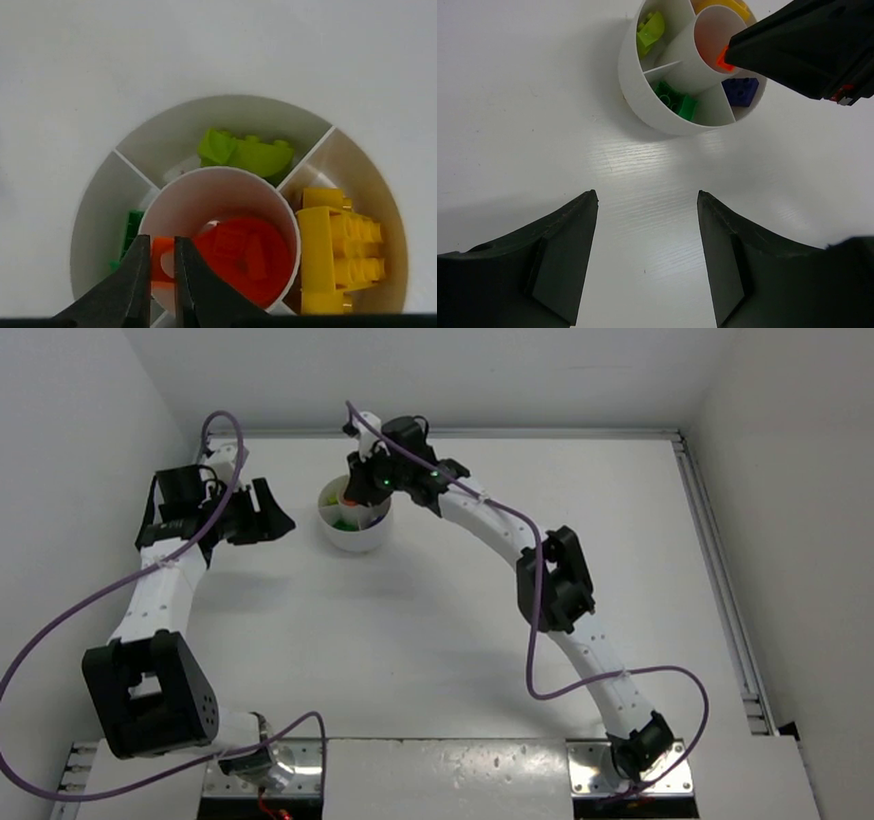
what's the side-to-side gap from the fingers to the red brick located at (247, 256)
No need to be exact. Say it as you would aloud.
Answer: Right by four centimetres
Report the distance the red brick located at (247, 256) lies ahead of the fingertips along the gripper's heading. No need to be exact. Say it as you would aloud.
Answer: Two centimetres
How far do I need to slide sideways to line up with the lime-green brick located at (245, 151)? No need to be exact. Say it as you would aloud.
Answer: Right by four centimetres
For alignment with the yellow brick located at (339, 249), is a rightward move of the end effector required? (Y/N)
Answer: Y
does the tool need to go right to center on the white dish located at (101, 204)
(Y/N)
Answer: N
